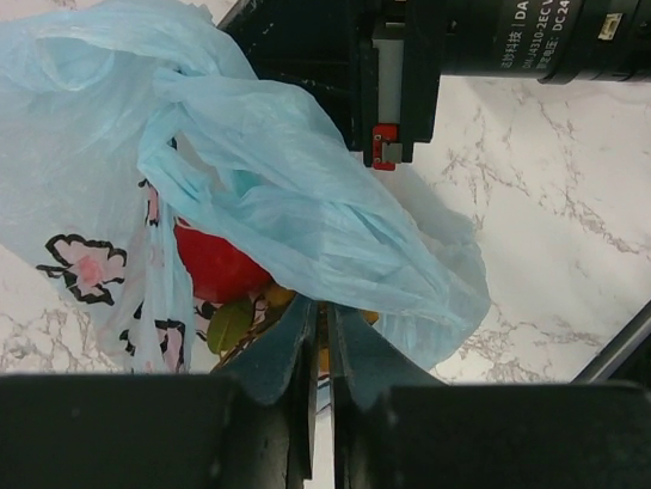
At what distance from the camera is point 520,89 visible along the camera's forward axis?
432 millimetres

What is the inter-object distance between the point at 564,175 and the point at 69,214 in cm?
40.7

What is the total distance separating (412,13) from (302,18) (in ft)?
0.141

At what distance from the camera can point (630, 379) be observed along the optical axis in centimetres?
40.6

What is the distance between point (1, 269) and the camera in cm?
34.6

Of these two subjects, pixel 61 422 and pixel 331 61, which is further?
pixel 331 61

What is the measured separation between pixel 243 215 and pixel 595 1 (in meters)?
0.115

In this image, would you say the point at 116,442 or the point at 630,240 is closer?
the point at 116,442

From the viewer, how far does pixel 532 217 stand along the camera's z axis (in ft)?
1.379

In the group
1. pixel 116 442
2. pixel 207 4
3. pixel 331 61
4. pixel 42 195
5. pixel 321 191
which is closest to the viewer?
pixel 116 442

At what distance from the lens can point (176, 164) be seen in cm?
17.3

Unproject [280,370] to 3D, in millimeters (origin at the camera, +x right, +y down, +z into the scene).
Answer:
(-8, 22, 84)

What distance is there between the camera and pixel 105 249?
0.216 meters

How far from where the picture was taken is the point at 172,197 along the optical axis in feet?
0.570

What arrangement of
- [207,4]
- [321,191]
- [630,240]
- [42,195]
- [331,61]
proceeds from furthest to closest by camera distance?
[630,240], [207,4], [42,195], [331,61], [321,191]

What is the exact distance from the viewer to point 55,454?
3.1 centimetres

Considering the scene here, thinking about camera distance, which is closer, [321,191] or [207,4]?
[321,191]

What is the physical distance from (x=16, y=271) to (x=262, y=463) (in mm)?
369

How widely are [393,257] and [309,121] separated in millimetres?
48

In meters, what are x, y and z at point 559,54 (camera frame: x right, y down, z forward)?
(0.064, -0.052, 0.125)

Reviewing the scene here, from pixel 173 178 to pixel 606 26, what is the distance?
0.143 meters

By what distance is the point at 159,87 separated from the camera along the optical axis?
0.146 m

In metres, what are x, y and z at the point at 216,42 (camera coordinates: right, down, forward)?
(-0.034, -0.063, 0.145)
